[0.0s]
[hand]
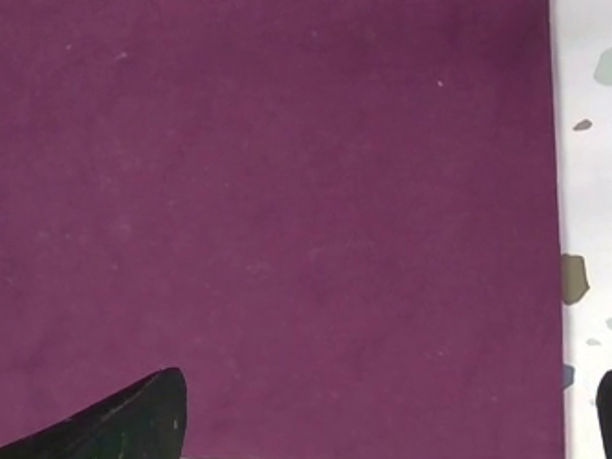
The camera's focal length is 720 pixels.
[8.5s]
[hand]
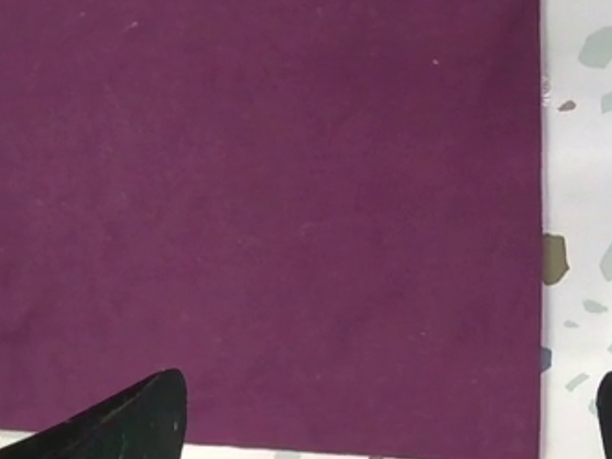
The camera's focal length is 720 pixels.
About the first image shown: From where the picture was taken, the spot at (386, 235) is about 243 millimeters away.
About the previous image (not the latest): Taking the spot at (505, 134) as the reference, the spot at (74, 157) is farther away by 54 millimeters.
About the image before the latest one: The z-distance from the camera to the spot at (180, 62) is 233 millimeters.
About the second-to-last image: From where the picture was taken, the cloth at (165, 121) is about 246 millimeters away.
